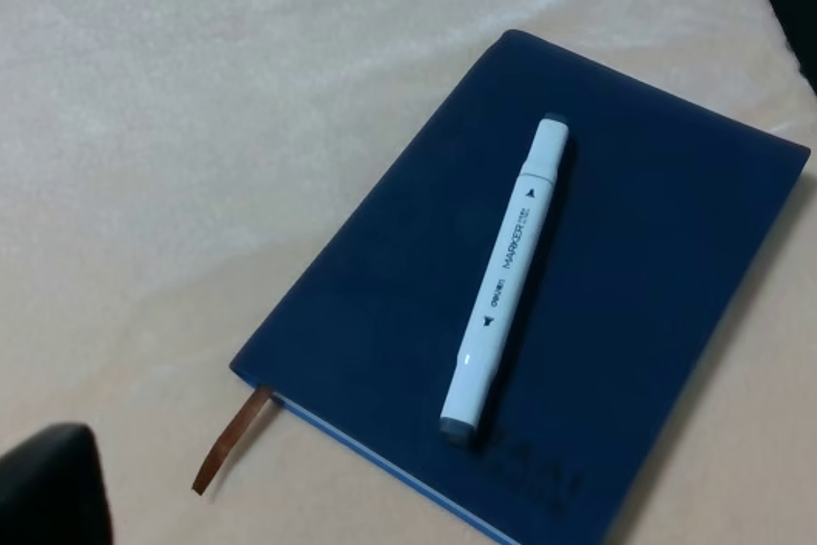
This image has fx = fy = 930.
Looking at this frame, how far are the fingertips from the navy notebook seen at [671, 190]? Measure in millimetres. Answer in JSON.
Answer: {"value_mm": 291}
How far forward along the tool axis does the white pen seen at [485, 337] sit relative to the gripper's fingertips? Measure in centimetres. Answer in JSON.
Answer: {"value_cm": 20.5}
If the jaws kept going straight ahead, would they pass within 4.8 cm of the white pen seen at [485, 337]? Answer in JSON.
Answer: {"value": false}
